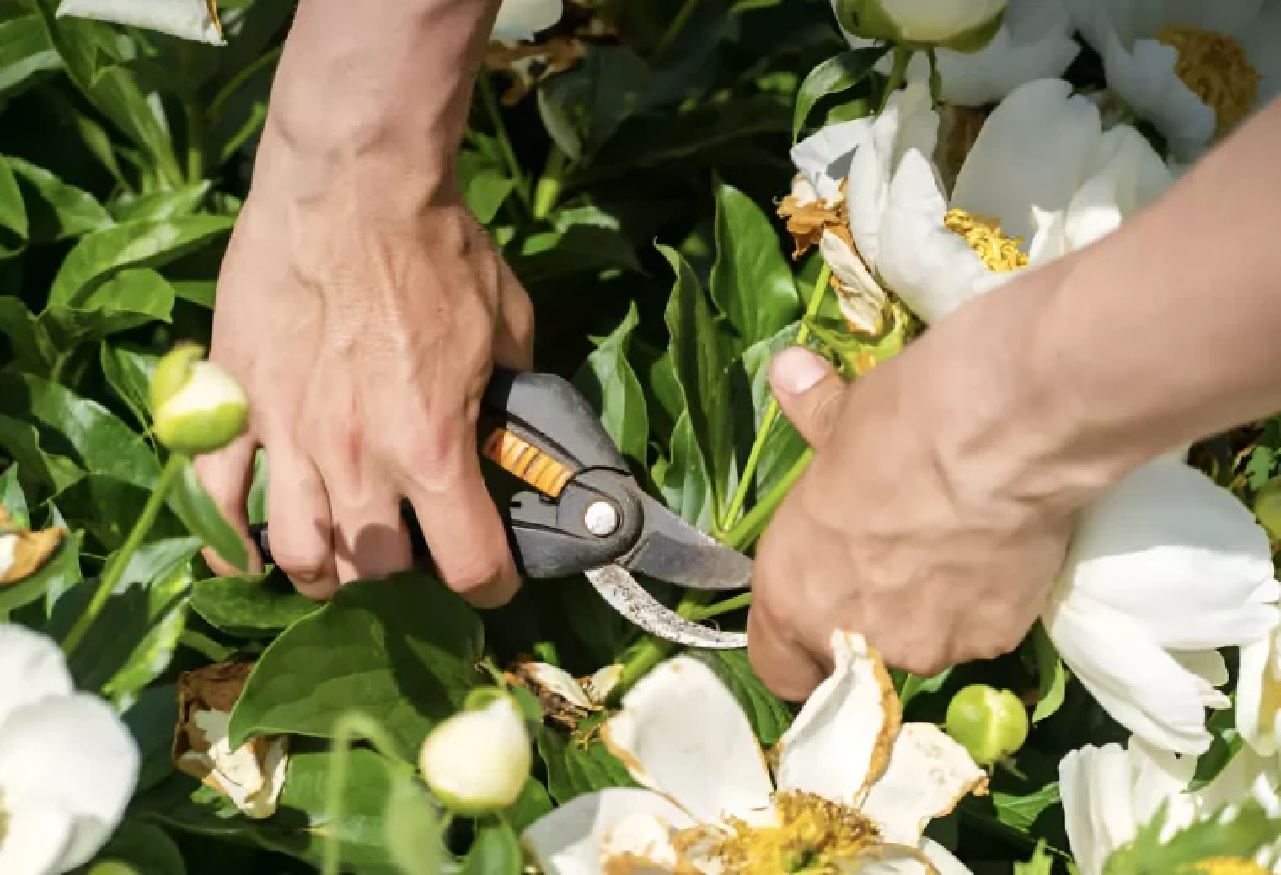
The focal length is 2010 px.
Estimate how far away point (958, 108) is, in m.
0.635
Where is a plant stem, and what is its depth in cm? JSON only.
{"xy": [774, 410], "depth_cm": 64.7}
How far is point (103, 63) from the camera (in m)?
0.715
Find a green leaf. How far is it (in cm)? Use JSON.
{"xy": [702, 375], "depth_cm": 66.3}
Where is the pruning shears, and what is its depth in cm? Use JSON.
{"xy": [594, 509], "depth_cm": 61.3}
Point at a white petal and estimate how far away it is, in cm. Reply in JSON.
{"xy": [1173, 558], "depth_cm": 54.4}
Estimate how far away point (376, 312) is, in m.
0.585
